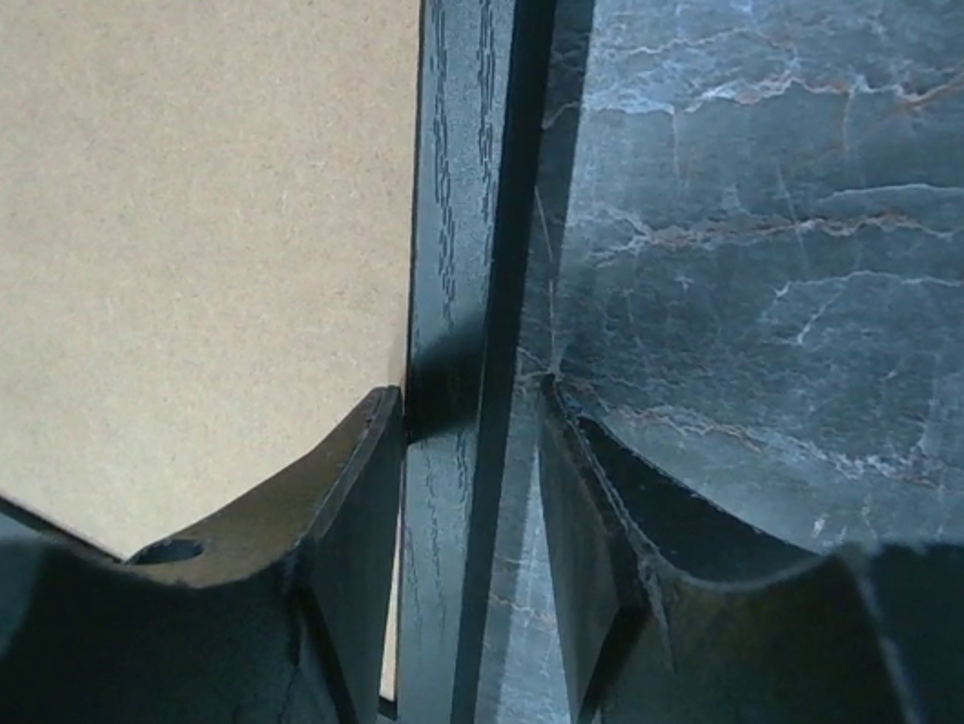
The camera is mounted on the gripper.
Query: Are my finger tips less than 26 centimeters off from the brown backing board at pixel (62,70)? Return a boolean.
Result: true
